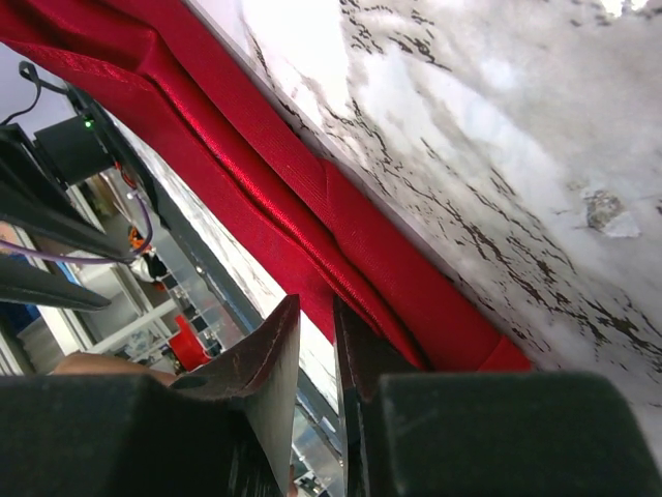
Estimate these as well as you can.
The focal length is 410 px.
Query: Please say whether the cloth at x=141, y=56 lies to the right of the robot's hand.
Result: no
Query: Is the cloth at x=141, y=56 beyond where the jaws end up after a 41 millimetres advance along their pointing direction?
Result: yes
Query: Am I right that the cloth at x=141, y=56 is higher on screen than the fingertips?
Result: yes
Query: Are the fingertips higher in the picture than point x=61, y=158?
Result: no
